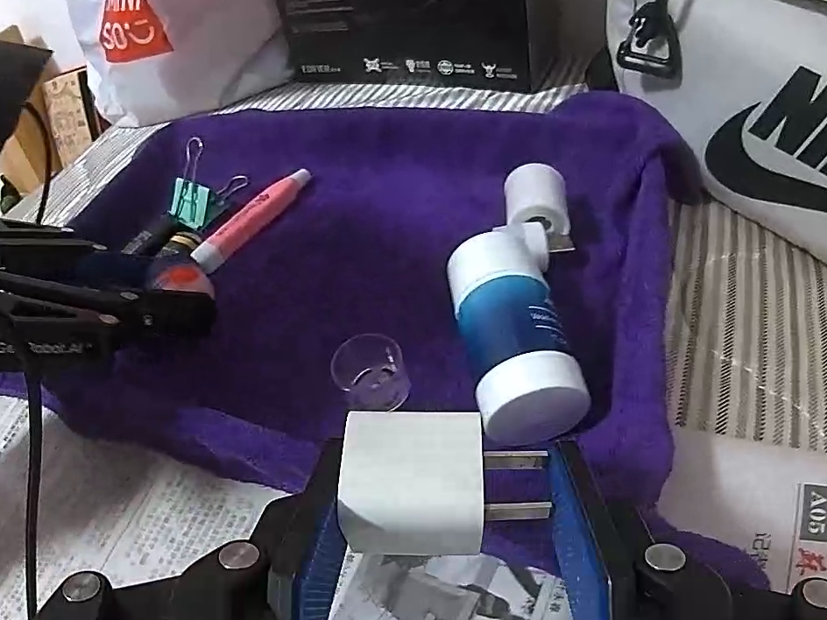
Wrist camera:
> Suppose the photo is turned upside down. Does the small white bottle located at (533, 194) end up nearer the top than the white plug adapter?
no
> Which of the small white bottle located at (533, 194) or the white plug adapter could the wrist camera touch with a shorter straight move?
the white plug adapter
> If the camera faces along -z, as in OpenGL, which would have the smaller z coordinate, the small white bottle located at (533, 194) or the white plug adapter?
the small white bottle
